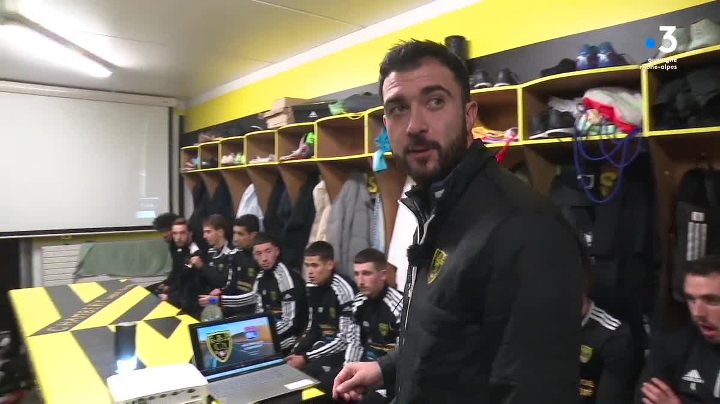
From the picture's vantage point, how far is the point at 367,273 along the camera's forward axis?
238 centimetres

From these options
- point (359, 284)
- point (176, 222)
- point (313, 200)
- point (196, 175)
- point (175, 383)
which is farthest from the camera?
point (196, 175)

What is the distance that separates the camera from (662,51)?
5.87 feet

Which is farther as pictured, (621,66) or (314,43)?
(314,43)

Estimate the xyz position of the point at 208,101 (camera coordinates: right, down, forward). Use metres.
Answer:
(-1.69, -1.13, 5.39)

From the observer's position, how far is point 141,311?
2656 millimetres

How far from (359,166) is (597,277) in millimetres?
1758

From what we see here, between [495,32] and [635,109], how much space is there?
94 cm

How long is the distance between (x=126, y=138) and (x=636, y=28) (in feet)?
16.3

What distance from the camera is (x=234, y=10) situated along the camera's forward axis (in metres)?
2.96

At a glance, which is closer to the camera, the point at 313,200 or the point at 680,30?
the point at 680,30

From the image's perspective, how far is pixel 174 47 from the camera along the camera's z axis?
3.73m

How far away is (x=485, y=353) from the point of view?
2.43 ft

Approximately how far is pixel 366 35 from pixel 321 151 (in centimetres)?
87

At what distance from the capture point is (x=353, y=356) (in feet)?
8.14

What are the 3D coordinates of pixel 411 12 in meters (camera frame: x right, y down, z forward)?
(0.32, -1.17, 2.98)

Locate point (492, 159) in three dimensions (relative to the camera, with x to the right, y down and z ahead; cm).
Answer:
(25, -8, 89)

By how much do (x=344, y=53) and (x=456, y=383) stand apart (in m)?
3.09

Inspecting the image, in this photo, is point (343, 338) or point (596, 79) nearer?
point (596, 79)

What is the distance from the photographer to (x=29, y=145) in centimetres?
481

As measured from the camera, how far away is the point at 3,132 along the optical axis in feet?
15.3

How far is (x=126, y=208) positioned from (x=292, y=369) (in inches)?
174

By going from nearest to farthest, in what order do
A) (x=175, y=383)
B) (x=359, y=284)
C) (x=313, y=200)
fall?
1. (x=175, y=383)
2. (x=359, y=284)
3. (x=313, y=200)
